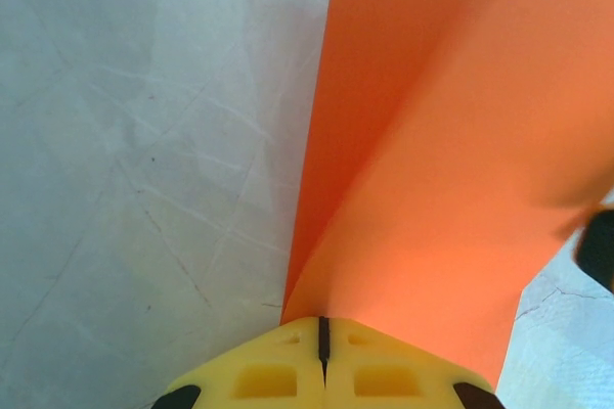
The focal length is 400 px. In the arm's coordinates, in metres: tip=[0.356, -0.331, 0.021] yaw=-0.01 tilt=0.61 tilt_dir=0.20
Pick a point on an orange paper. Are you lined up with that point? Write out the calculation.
Orange paper: pixel (528, 112)
Spot straight below the gripper: (318, 334)
Error right in the picture ≈ 0.069 m
Error up in the picture ≈ 0.047 m
Picture right, in the arm's axes = (cos(yaw), sin(yaw)) = (cos(-0.01), sin(-0.01)) = (1.000, -0.010)
Picture up, in the arm's axes = (-sin(yaw), cos(yaw)) = (0.010, 1.000)
Move = error right × picture right + error up × picture up = 0.069 × (1.000, -0.010) + 0.047 × (0.010, 1.000) = (0.069, 0.046) m
Goal = tip + move = (0.356, -0.331) + (0.069, 0.046) = (0.425, -0.285) m
Length of the move = √(0.069² + 0.046²) = 0.083 m
Lined up (within 0.02 m)? 0.083 ≥ 0.02, so no
